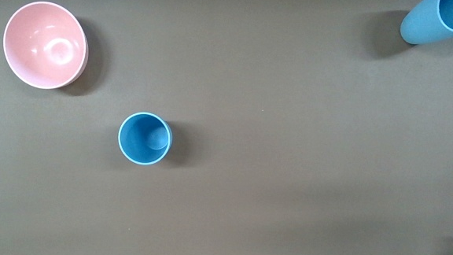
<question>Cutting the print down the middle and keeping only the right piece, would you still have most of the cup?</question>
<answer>no</answer>
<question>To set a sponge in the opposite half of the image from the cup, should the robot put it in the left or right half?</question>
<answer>right</answer>
